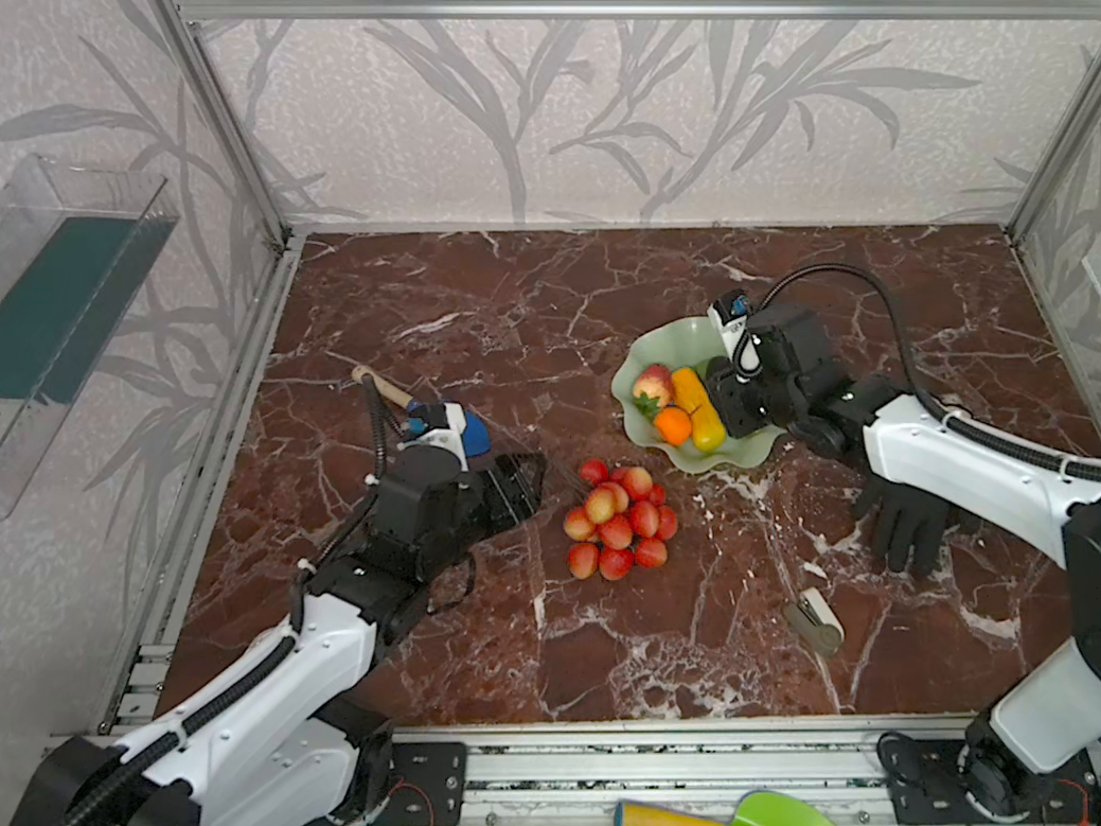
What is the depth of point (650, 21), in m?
1.011
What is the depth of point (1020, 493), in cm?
51.7
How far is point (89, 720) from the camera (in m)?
0.837
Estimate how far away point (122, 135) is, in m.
0.903
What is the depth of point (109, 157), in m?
0.880
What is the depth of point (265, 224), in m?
1.233
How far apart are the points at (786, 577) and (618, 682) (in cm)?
22.4
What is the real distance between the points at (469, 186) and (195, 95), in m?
0.388
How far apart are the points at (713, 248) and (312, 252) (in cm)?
62.8
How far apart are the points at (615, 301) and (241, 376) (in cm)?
54.2
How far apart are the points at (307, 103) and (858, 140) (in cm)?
80.0
